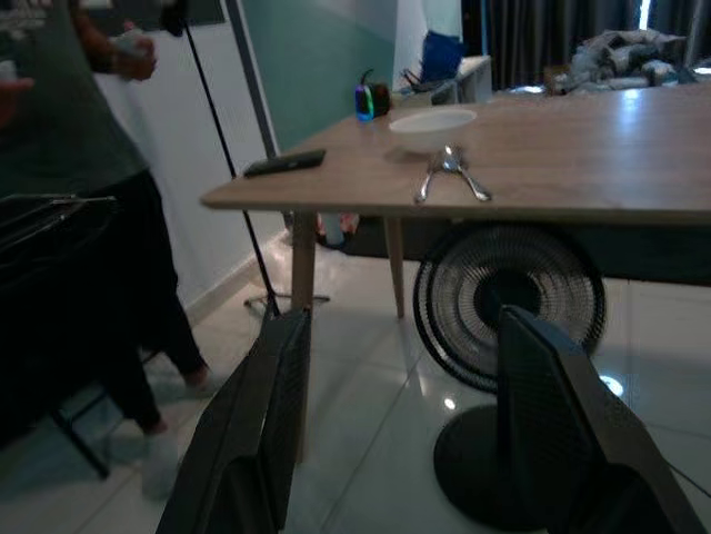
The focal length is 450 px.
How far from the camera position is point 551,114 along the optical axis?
0.888 m

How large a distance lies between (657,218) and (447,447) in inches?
27.73

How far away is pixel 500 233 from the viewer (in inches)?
29.02

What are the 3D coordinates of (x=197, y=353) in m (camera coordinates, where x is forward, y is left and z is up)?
(1.296, 0.444, -0.265)

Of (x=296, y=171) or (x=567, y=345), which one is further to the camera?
(x=296, y=171)

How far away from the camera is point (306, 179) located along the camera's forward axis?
2.551 ft

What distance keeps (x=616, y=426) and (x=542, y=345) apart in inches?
0.73

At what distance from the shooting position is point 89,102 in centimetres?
90.3

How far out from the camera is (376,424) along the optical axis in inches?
44.29

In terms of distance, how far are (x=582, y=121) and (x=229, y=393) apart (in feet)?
2.899

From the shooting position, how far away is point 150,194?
103.4 cm

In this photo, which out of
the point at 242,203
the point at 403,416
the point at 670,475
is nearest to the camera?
the point at 670,475

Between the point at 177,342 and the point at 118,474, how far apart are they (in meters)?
0.344

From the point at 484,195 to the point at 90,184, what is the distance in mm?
772

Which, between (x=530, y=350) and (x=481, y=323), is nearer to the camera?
(x=530, y=350)

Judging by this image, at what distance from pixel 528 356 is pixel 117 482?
50.85 inches

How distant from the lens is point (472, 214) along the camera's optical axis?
0.567 meters

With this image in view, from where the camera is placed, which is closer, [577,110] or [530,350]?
[530,350]

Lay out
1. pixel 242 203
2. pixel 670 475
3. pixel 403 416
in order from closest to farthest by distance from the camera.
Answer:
1. pixel 670 475
2. pixel 242 203
3. pixel 403 416

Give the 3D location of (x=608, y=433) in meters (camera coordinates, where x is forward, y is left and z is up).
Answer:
(0.070, -0.040, -0.027)

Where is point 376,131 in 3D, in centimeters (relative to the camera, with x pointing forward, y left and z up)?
(100.0, -5.2, 28.4)

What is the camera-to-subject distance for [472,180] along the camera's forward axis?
0.617 meters

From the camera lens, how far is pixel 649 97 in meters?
0.877
